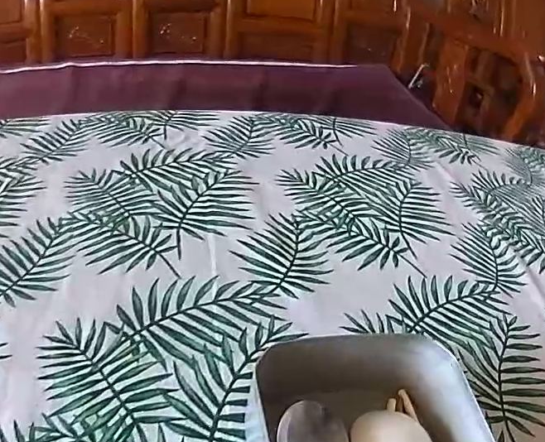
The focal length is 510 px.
**Which has the larger distance to the camera, the spot at pixel (414,60) or the spot at pixel (284,334)?**
the spot at pixel (414,60)

**From the camera, how far is the spot at pixel (270,57)? No need to be exact.**
about 49 inches

**Give the 3D distance separating the spot at pixel (284,334) and the spot at pixel (439,161). No need to be exact.**
about 15 inches

**is the spot at pixel (53,169) nearer to camera compared to the spot at pixel (190,81)**
yes

